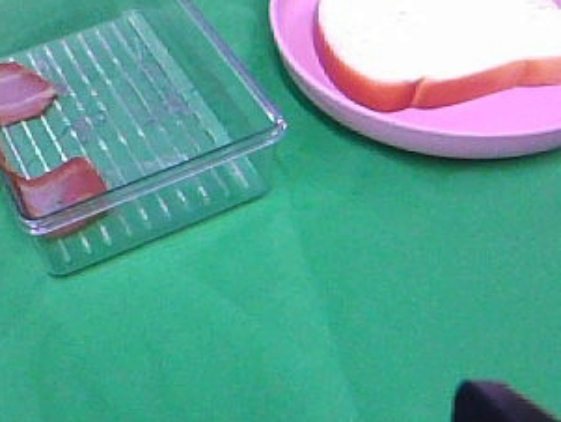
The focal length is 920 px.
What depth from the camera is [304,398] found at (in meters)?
0.397

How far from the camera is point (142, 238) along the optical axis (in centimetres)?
44.5

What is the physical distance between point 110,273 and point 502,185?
7.84 inches

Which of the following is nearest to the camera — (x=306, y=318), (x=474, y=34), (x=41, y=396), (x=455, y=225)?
(x=41, y=396)

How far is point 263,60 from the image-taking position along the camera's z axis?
1.758ft

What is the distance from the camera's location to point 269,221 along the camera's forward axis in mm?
460

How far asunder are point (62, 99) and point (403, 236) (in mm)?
206

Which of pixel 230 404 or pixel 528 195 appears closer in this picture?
pixel 230 404

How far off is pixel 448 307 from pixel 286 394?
0.087 meters

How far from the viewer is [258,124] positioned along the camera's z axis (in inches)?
17.83

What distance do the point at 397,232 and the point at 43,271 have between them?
0.173m

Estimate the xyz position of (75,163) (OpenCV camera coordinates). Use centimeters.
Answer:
(-10.8, -2.5, 47.8)

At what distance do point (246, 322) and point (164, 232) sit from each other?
2.53 inches

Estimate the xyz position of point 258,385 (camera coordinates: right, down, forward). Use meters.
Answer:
(-0.010, 0.076, 0.401)

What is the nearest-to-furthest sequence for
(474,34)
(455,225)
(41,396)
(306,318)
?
1. (41,396)
2. (306,318)
3. (455,225)
4. (474,34)

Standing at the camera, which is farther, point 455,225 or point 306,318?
point 455,225

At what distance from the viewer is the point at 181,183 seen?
43.3 centimetres

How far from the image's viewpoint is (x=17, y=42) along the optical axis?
21.34 inches

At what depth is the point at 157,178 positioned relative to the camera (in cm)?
41.3

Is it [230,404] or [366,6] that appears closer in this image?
[230,404]

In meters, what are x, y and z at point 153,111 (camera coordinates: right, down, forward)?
(-0.071, -0.056, 0.508)

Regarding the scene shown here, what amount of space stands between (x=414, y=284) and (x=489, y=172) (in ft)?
0.270

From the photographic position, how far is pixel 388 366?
1.340ft
